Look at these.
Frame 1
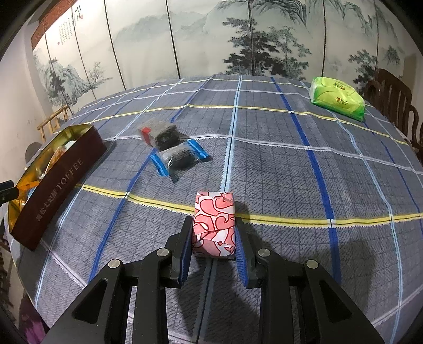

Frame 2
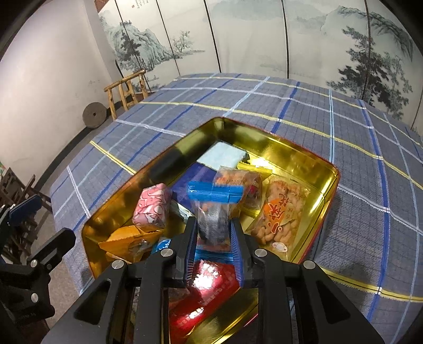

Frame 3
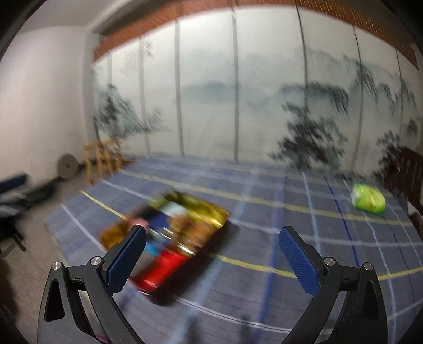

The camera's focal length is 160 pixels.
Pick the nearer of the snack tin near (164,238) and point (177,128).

the snack tin near (164,238)

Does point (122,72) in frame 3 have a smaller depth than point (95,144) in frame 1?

no

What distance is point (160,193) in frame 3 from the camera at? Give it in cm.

50.1cm

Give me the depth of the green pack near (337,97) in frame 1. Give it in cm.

23.4cm

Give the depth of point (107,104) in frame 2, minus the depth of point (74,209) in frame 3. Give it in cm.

196.2cm

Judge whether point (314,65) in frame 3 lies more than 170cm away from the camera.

no

